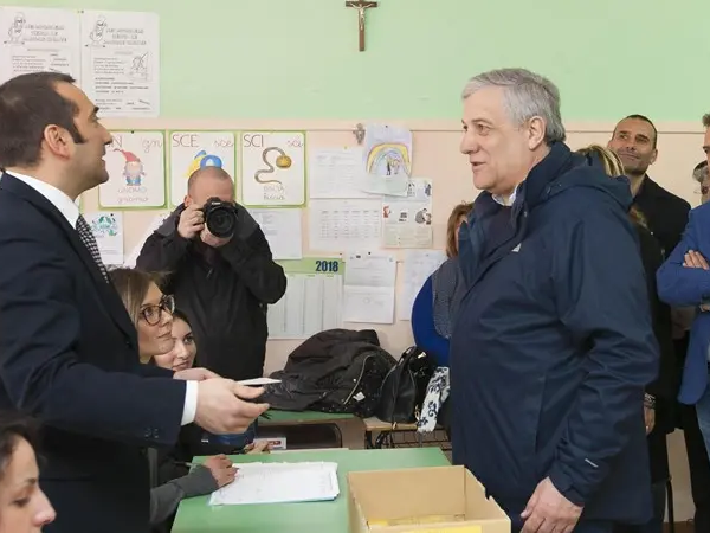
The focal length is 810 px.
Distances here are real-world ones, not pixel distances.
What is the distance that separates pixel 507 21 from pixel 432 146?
26.4 inches

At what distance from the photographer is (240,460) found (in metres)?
2.16

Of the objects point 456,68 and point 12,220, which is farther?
point 456,68

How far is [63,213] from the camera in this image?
1.50 m

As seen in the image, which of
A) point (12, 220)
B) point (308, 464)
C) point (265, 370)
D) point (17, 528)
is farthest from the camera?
point (265, 370)

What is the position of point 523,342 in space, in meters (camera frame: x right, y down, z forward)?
(0.35, 0.16, 1.67)

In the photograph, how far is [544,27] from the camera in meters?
3.71

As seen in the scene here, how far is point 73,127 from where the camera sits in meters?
1.56

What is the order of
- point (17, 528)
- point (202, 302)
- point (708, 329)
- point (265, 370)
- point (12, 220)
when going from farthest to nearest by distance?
point (265, 370), point (202, 302), point (708, 329), point (12, 220), point (17, 528)

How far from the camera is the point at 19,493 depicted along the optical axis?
118 centimetres

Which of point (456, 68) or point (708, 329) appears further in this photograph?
point (456, 68)

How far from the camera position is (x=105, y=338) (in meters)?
1.47

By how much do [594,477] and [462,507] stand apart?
11.4 inches

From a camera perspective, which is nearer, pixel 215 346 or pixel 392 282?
pixel 215 346

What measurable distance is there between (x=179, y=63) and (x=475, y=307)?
7.53ft

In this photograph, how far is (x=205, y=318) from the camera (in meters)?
3.05

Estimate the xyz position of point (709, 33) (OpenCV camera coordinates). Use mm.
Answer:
(1685, -1106, 3793)

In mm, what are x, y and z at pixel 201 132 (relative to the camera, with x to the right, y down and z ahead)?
(-673, -590, 3578)

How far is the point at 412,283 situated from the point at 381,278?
0.47 feet

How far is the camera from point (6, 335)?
4.27ft

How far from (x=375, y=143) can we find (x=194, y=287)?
1.11 meters

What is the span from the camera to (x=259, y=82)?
11.8ft

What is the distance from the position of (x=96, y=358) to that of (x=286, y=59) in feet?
7.94
